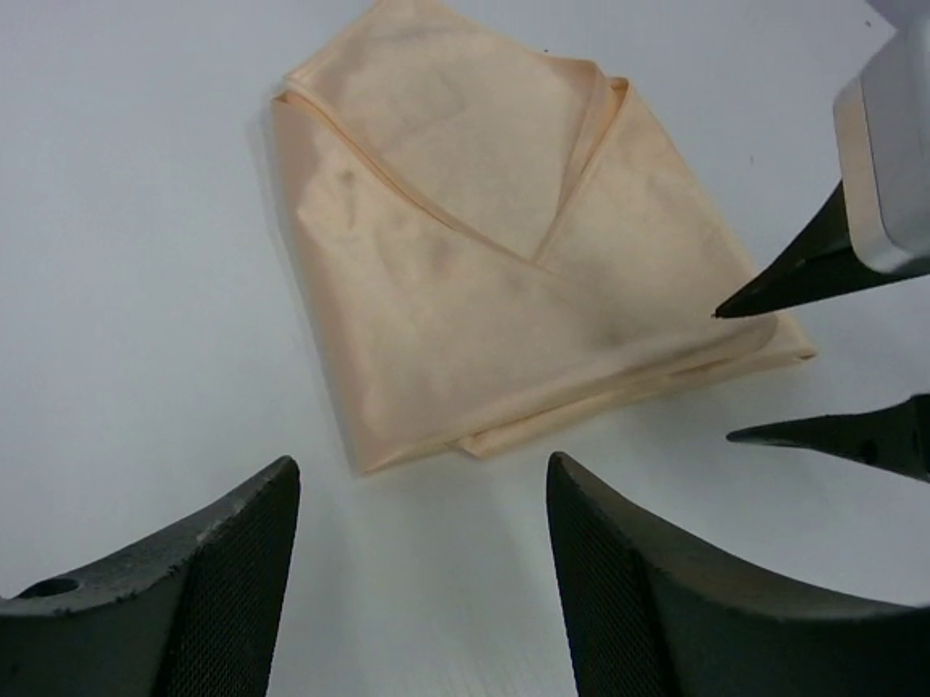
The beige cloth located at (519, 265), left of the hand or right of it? Right!
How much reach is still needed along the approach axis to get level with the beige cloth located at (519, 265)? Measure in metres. Approx. 0.182 m.
